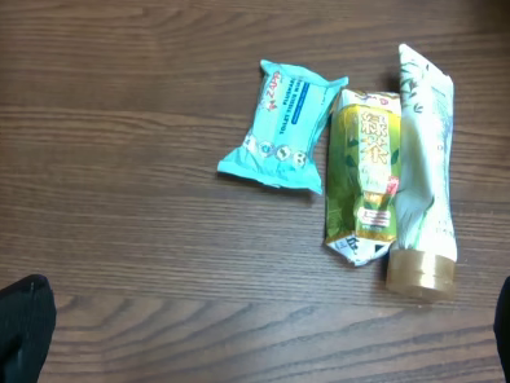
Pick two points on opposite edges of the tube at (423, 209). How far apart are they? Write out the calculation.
Real size ≈ 20.2 cm
Endpoints: (420, 297), (430, 62)
Size in pixels = √((430 - 420)² + (297 - 62)²) = 235 px
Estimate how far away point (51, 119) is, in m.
0.381
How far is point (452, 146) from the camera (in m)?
0.384
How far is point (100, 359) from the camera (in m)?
0.305
